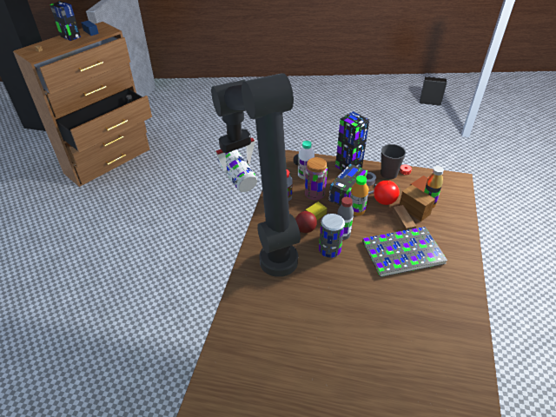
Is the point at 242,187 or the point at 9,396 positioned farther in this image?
the point at 9,396

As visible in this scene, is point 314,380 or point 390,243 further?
point 390,243

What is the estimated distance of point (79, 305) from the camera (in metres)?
2.30

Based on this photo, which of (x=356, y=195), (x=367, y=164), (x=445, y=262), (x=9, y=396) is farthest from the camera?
(x=9, y=396)

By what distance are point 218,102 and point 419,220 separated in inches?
28.28

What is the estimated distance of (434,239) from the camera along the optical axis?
141.4 cm

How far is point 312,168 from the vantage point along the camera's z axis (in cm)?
145.3

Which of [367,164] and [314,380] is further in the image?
[367,164]

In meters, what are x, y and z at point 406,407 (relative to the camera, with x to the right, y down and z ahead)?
(0.287, 0.444, 1.045)

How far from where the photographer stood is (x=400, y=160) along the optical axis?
61.23 inches

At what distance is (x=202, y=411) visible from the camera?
1041 millimetres

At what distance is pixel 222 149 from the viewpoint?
55.29 inches

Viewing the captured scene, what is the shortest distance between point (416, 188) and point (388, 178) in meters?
0.15

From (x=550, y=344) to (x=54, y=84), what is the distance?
108.38 inches

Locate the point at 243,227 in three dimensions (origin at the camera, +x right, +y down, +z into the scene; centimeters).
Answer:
(-19.7, 10.7, 268.3)

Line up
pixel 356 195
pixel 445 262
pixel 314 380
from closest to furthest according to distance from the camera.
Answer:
pixel 314 380 < pixel 445 262 < pixel 356 195

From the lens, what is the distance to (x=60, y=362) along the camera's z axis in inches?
81.84

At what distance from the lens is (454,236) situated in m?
1.42

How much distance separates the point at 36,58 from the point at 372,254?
6.766ft

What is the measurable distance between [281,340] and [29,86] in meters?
2.21

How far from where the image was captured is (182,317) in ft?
7.37

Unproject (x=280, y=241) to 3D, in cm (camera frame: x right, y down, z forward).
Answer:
(0.6, 8.8, 122.8)

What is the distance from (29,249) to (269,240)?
6.267ft
